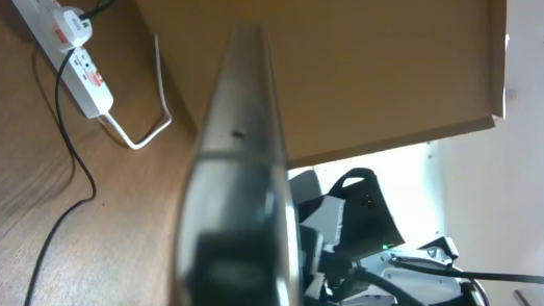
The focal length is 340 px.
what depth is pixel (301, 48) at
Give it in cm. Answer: Seen from the camera, pixel (301, 48) lies at a depth of 82.1 centimetres.
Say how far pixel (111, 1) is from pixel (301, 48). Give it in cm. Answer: The segment joining pixel (111, 1) and pixel (301, 48) has a length of 42.6 centimetres.
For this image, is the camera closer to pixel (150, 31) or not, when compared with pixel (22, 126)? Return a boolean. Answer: False
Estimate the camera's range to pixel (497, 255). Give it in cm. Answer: Looking through the camera, pixel (497, 255) is about 329.0 centimetres away.
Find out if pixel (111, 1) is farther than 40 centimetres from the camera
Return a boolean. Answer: True
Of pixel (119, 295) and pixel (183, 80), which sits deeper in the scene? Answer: Given pixel (119, 295) and pixel (183, 80), the farther one from the lens is pixel (183, 80).
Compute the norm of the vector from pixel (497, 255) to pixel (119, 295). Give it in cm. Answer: A string stretched from pixel (497, 255) to pixel (119, 295) would measure 375.7 centimetres.
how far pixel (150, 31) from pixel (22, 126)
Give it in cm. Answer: The actual distance between pixel (150, 31) and pixel (22, 126) is close to 52.0 centimetres.
